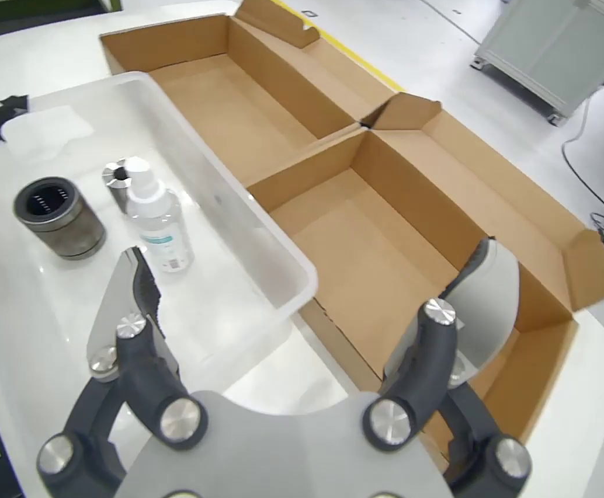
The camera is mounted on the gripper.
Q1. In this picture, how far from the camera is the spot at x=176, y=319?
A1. 271 mm

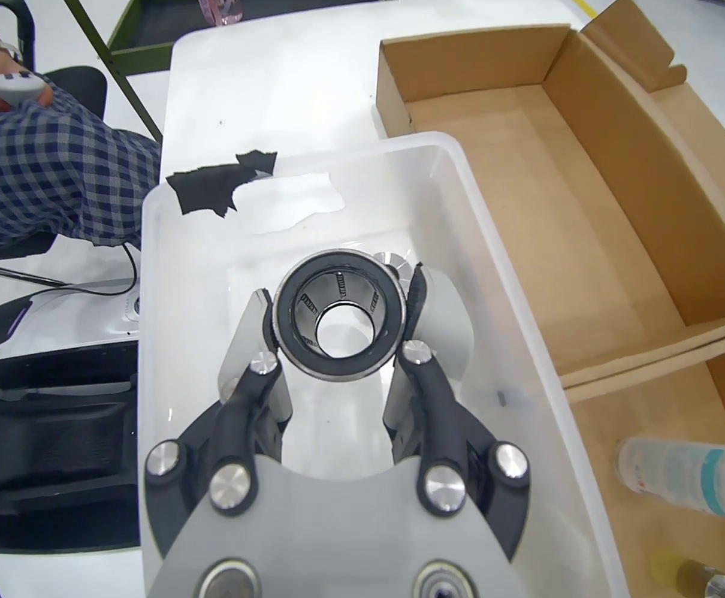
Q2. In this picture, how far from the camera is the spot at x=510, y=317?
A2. 146 mm

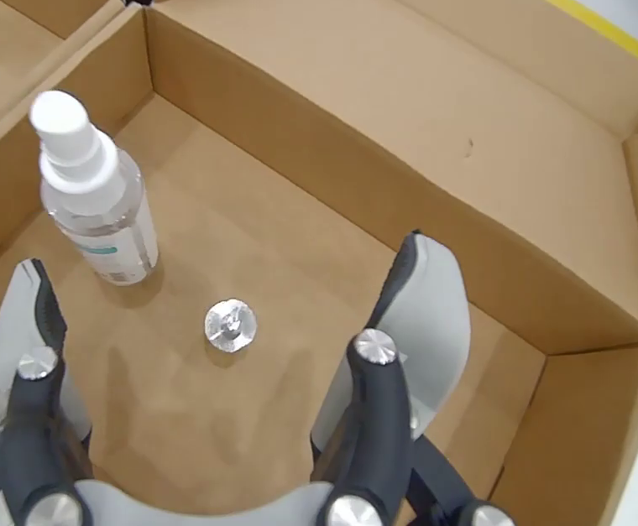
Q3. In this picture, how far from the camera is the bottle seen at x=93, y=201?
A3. 126 mm

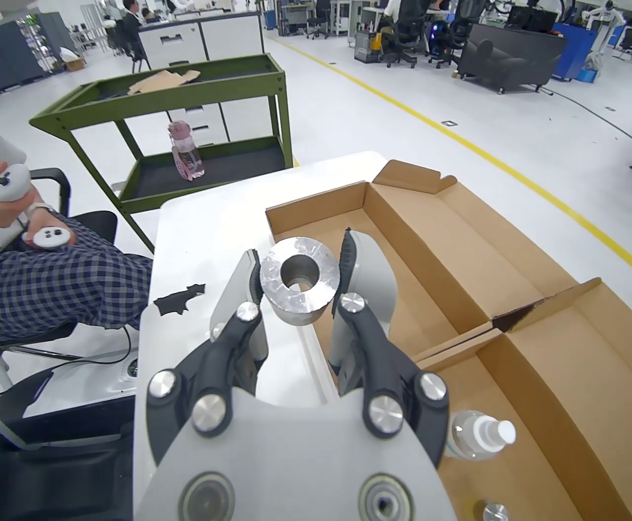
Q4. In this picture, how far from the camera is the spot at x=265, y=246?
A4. 468 mm

